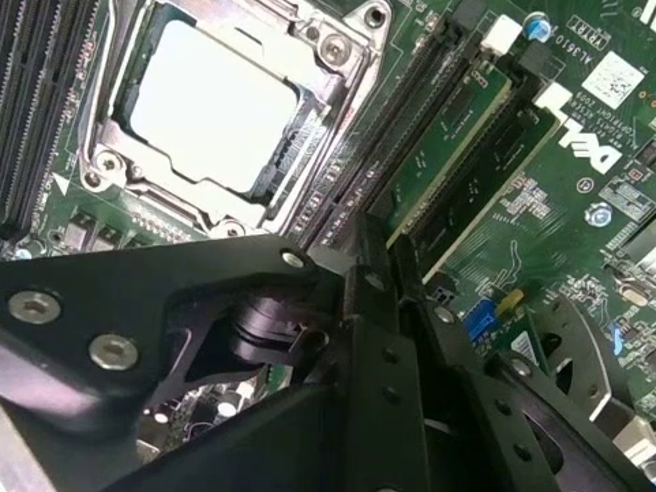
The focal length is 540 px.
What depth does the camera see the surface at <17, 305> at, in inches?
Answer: About 2.9 in.
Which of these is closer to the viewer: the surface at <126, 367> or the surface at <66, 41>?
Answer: The surface at <126, 367>.
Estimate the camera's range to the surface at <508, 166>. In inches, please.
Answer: About 5.6 in.
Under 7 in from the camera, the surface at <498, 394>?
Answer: Yes.
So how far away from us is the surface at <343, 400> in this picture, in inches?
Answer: About 3.2 in.
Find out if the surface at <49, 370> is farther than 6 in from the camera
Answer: No.
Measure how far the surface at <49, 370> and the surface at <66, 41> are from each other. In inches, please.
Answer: About 5.3 in.
